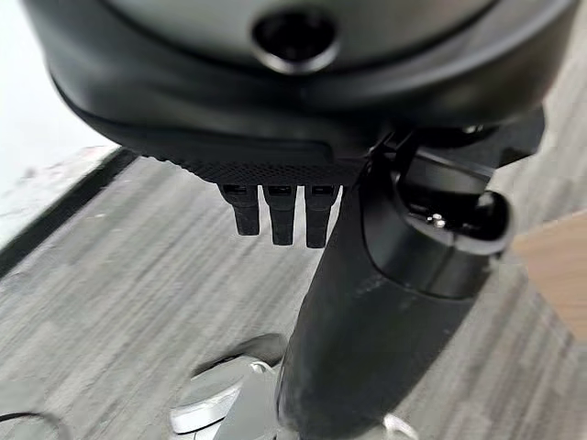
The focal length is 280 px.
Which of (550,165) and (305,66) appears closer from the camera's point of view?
(305,66)

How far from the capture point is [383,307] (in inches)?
2.42

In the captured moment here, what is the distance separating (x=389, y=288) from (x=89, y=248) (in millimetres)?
654

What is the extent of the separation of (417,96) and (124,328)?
0.63 meters

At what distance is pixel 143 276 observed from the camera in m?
0.55

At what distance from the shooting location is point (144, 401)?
49.9 centimetres

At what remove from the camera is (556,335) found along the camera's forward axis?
647mm

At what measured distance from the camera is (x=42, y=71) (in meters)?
0.42

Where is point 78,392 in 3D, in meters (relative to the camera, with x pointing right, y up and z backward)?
(-0.401, -0.286, -0.487)

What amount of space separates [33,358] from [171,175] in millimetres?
413

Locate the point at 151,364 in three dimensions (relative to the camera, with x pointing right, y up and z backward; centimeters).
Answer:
(-28.4, -24.6, -51.4)

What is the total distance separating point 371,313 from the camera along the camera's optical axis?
6.4 centimetres

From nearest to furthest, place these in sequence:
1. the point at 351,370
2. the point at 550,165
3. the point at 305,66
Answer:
the point at 305,66 → the point at 351,370 → the point at 550,165

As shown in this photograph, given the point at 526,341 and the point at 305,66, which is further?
the point at 526,341

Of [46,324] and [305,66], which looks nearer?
[305,66]

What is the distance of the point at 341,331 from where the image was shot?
0.234ft

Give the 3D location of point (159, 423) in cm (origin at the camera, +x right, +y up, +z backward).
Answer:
(-26.1, -34.1, -49.3)

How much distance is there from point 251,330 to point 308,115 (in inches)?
22.01

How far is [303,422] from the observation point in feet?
0.29

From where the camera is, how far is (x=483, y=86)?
4.1cm

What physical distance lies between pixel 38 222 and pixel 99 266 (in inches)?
5.78

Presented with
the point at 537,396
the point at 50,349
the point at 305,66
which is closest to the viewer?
the point at 305,66
